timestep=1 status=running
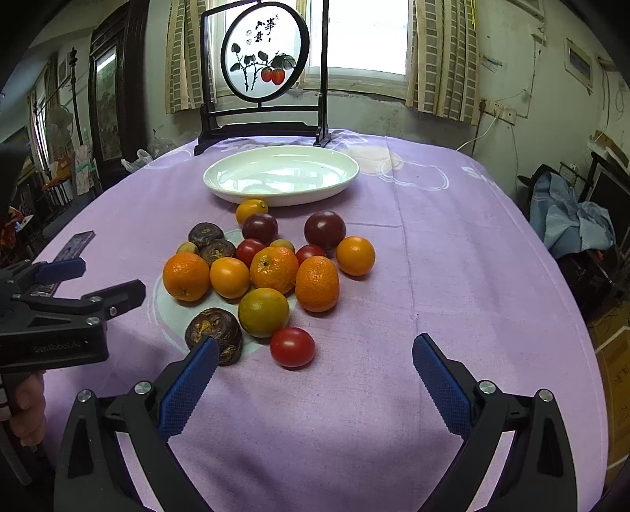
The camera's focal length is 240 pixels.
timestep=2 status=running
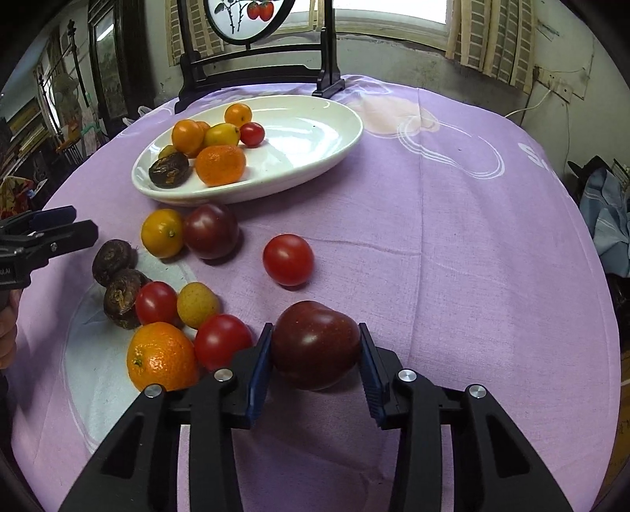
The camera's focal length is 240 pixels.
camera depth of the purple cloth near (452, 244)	16.2cm.
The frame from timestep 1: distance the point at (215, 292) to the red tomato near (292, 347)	10.3cm.
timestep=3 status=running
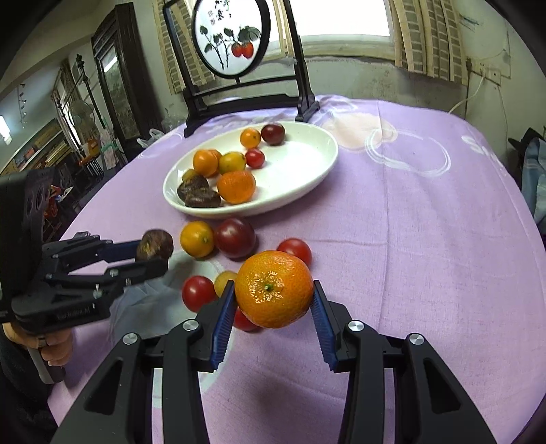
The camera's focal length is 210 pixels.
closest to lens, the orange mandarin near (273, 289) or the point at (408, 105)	The orange mandarin near (273, 289).
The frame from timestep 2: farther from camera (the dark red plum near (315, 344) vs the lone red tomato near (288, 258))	The lone red tomato.
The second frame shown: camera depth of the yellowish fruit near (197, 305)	12.2cm.
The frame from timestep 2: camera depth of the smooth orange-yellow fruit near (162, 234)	14.1cm.
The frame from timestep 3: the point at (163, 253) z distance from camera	16.5cm.
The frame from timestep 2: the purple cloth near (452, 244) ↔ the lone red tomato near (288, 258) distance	12.3cm.
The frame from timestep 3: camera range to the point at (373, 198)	22.2cm.
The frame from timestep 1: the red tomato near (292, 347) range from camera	15.5cm.
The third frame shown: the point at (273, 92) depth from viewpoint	99.3cm.
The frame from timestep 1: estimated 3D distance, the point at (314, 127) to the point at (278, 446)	63.3cm.
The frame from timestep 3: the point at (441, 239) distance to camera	16.2cm.
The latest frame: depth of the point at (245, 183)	22.7cm.
